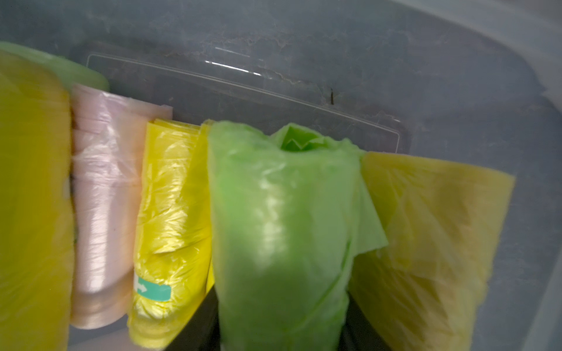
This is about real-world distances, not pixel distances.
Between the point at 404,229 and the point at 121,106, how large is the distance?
145 mm

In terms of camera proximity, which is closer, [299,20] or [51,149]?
[51,149]

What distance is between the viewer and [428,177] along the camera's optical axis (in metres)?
0.074

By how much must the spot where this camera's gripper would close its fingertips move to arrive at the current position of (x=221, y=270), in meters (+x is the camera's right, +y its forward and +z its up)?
(-0.019, -0.032, 0.020)

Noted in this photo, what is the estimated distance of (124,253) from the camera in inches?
4.76

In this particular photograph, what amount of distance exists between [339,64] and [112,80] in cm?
17.4

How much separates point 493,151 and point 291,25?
7.76 inches

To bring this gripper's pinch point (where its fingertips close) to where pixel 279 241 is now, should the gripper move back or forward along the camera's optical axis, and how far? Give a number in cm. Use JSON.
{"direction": "back", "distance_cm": 3.9}

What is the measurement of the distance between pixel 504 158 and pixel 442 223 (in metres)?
0.171

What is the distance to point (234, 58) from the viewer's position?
0.149m

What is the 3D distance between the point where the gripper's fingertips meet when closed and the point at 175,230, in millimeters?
62

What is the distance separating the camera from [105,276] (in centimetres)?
11.8

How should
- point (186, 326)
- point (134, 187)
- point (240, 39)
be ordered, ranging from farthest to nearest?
1. point (240, 39)
2. point (134, 187)
3. point (186, 326)

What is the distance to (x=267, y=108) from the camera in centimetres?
15.5

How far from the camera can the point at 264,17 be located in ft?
0.482

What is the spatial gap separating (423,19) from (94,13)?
0.810ft

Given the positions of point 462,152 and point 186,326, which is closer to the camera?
point 186,326

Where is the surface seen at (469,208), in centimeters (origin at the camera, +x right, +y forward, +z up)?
(6.9, 7.0, -1.3)

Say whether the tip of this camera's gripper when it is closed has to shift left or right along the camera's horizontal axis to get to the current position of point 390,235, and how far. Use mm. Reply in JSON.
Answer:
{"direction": "right", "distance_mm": 45}

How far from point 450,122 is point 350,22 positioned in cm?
11.3

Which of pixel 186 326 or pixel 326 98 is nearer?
pixel 186 326

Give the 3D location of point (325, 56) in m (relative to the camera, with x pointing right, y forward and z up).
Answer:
(0.038, 0.152, 0.083)

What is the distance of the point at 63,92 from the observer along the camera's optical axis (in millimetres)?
89

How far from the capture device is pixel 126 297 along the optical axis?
4.92 inches

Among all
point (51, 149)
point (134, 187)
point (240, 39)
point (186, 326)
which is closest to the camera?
point (186, 326)

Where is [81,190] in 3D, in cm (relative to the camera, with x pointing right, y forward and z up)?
(-10.5, 10.5, -1.0)

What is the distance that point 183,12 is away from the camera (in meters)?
0.144
